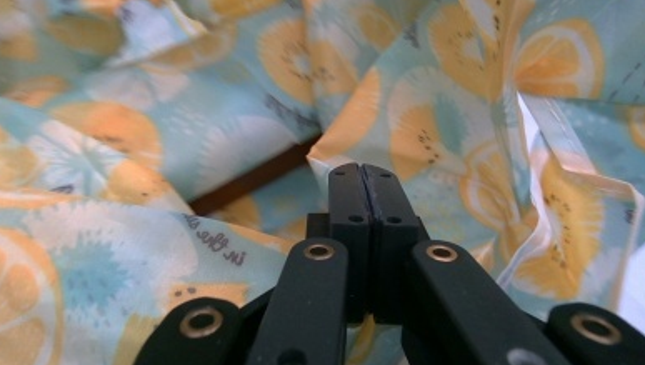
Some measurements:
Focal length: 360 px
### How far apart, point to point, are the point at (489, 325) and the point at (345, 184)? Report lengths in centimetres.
5.3

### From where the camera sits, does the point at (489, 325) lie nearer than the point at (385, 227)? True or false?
true

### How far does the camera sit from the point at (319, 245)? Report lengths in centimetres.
7.3

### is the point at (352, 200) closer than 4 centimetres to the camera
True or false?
false

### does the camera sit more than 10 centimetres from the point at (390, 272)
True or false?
false

